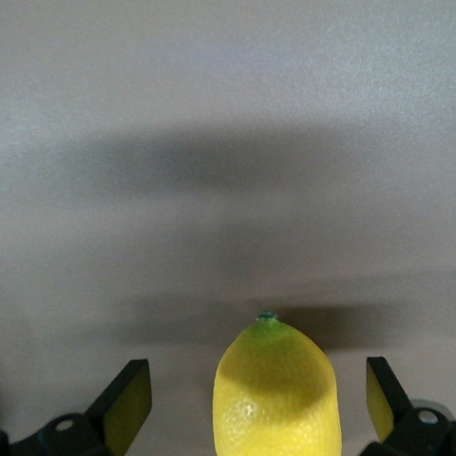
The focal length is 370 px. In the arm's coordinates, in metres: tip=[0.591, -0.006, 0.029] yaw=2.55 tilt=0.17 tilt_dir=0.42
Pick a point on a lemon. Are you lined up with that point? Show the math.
Lemon: at (276, 395)
Where the gripper would land: (259, 363)
Gap right in the picture ≈ 0.011 m
Gap up in the picture ≈ 0.004 m
Picture right, in the arm's axes = (cos(yaw), sin(yaw)) = (cos(2.55), sin(2.55)) = (-0.830, 0.558)
Picture up, in the arm's axes = (-sin(yaw), cos(yaw)) = (-0.558, -0.830)
Move = gap right · picture right + gap up · picture up = 0.011 · (-0.830, 0.558) + 0.004 · (-0.558, -0.830) = (-0.011, 0.003) m
Target = tip + move = (0.591, -0.006) + (-0.011, 0.003) = (0.580, -0.003) m
Distance to move = √((-0.011)² + 0.003²) = 0.011 m
Lined up (within 0.02 m)? 0.011 < 0.02, so yes
